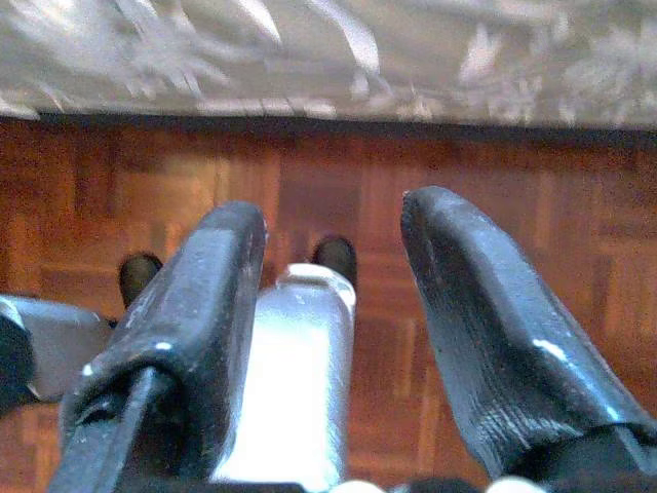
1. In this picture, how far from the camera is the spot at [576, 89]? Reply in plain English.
The camera is 43.5 cm from the spot at [576, 89].
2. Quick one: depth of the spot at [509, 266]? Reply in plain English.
I'd estimate 6.3 cm.
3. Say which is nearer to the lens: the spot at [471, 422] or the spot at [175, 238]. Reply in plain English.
The spot at [471, 422] is closer to the camera.
